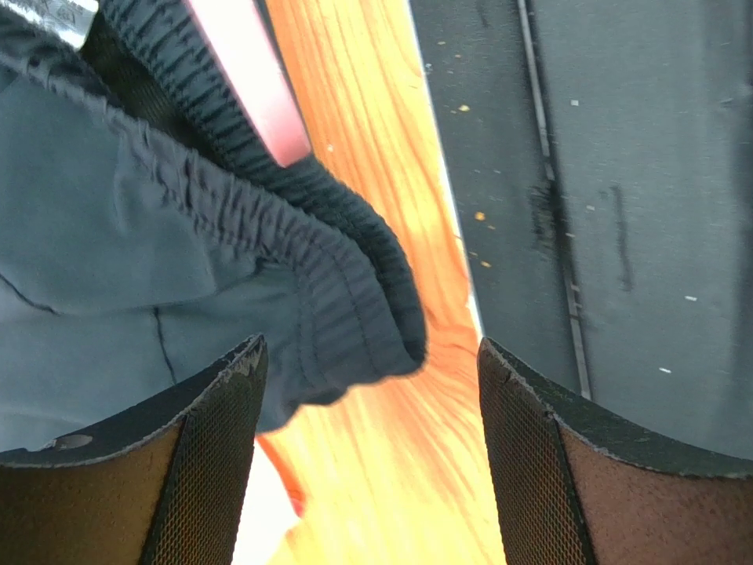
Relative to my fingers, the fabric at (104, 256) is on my left.
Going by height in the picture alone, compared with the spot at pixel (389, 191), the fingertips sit lower.
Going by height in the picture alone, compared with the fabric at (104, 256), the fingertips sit lower.
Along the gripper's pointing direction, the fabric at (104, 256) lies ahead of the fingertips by 1.3 inches.
